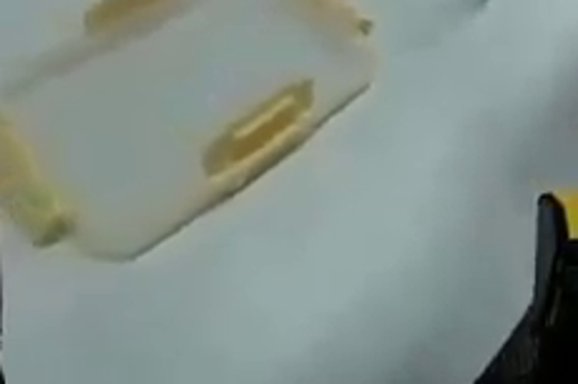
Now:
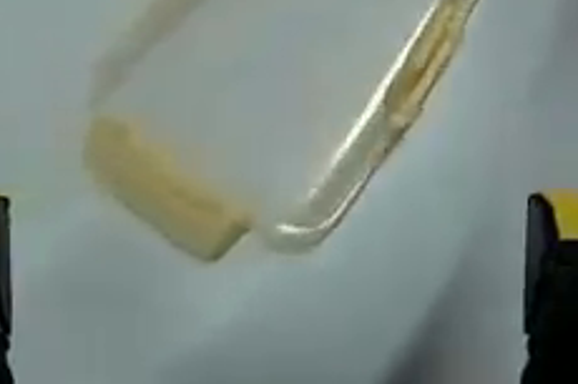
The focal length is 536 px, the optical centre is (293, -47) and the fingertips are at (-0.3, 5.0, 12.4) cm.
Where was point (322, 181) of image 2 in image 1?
[147, 213]
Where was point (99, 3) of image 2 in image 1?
[25, 32]
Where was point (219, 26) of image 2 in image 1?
[109, 72]
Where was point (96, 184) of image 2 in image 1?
out of view
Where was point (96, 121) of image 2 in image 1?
out of view
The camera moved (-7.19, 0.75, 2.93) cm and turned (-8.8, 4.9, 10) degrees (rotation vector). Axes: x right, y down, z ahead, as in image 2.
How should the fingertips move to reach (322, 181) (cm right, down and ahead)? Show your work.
Same point in image 1: (147, 213)
Lens distortion: too large to triangulate
Depth: about 17.5 cm
Right of the camera: about 1.0 cm
Down from the camera: about 8.0 cm
Offset = (right, down, depth) - fingertips = (1.0, 8.0, 17.5) - (-0.3, 5.0, 12.4) = (1.3, 3.0, 5.1) cm
Between the fingers? no
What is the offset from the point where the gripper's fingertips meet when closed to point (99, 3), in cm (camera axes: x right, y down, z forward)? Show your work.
Same point in image 1: (25, 32)
Lens distortion: too large to triangulate
Depth: about 22.4 cm
Right of the camera: about -8.5 cm
Down from the camera: about 2.2 cm
Offset = (right, down, depth) - fingertips = (-8.5, 2.2, 22.4) - (-0.3, 5.0, 12.4) = (-8.2, -2.8, 10.0) cm
Between the fingers? no
